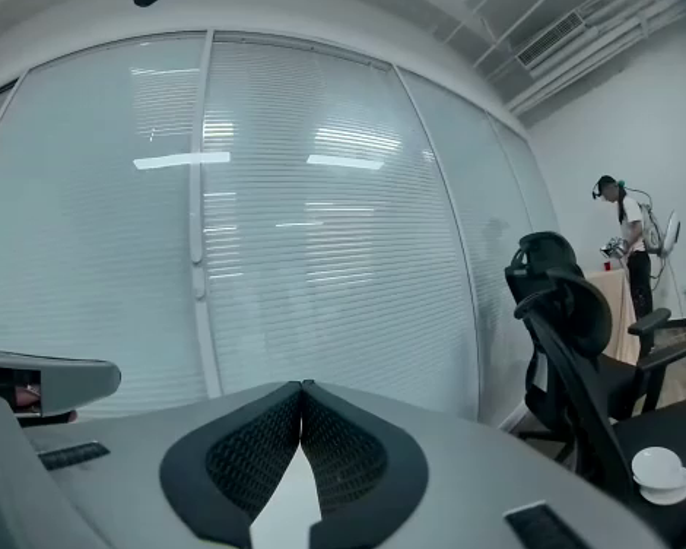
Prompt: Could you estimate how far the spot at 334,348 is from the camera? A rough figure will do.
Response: That's 0.68 metres.

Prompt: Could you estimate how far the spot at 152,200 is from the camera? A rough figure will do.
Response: That's 0.47 metres.

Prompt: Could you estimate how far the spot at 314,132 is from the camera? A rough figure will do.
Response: That's 0.75 metres.

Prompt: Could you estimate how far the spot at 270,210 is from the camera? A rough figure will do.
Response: That's 0.64 metres.

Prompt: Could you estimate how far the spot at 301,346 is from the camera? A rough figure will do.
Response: That's 0.64 metres.

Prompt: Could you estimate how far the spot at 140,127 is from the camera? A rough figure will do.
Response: That's 0.46 metres.

